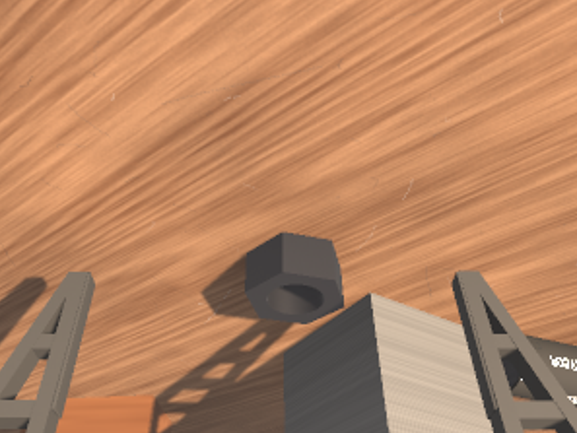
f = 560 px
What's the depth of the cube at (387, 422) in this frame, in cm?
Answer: 16.1 cm
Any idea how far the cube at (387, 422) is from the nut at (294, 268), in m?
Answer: 0.050 m
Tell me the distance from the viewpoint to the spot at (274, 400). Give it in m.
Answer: 0.257 m
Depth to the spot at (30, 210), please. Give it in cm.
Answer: 15.2 cm
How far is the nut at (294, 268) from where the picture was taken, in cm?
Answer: 15.3 cm
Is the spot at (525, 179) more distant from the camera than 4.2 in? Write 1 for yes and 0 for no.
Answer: 1
